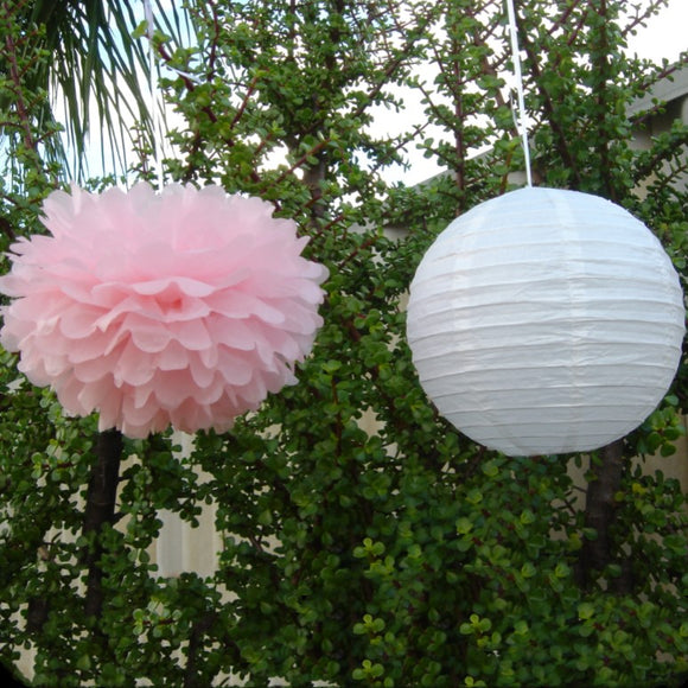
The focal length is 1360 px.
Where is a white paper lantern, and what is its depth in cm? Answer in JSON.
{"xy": [545, 323], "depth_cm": 145.7}
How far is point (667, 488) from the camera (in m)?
2.061
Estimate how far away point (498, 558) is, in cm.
186.9
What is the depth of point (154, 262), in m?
1.383
